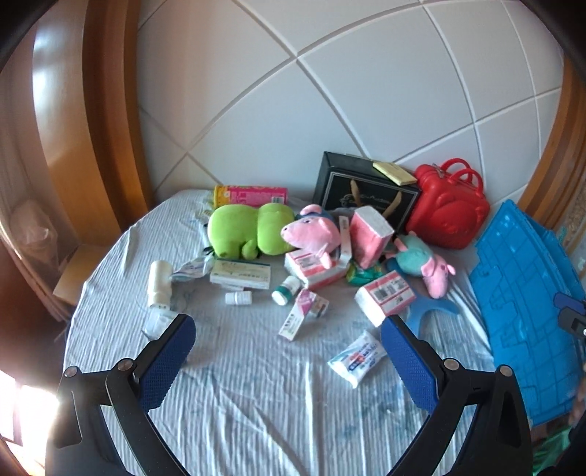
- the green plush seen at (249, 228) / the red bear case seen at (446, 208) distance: 0.551 m.
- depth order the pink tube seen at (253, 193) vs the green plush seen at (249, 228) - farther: The pink tube.
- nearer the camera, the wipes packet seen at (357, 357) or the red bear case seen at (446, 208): The wipes packet.
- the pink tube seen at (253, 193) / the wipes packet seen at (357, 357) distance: 0.483 m.
